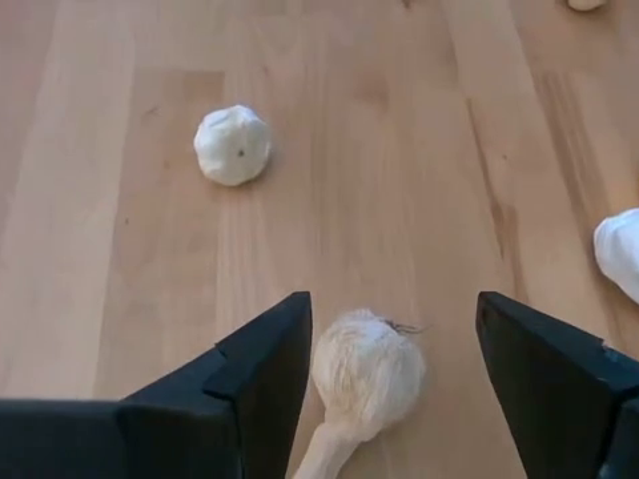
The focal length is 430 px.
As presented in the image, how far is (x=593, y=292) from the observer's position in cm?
20.4

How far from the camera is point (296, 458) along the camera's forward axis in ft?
0.562

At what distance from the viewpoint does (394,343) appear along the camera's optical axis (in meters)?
0.154

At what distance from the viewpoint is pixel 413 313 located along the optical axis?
19.7 centimetres

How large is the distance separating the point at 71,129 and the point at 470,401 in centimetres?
23.3

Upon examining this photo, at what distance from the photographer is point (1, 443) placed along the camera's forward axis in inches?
1.44

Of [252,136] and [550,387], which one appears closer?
[550,387]

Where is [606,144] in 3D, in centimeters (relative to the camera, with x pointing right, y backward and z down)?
(17.0, -24.1, -5.7)

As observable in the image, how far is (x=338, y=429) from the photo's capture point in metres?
0.158

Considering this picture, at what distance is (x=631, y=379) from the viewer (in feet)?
0.195

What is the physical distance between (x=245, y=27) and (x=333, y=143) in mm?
95

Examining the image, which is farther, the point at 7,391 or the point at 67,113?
the point at 67,113

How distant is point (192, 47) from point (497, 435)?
10.07 inches

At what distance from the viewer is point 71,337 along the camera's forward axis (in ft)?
0.614

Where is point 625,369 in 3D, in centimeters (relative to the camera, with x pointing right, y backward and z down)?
(4.8, -6.3, 2.0)

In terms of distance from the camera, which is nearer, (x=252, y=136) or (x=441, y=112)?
(x=252, y=136)

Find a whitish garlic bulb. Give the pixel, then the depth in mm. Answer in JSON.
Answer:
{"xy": [366, 377], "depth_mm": 146}
